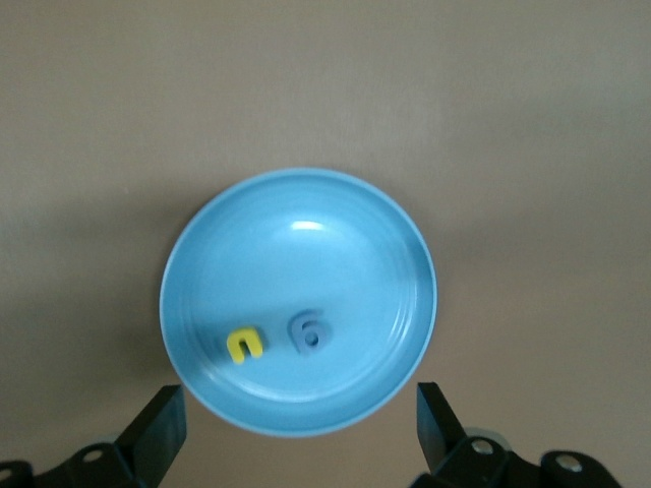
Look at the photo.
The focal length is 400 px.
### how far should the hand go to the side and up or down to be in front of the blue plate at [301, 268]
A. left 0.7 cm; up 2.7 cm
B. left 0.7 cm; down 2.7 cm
A. left 0.7 cm; up 2.7 cm

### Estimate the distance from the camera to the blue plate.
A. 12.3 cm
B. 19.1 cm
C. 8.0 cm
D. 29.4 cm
D. 29.4 cm

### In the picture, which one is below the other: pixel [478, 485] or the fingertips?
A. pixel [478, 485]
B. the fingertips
A. pixel [478, 485]

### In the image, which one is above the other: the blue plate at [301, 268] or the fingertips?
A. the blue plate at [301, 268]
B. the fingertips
A. the blue plate at [301, 268]

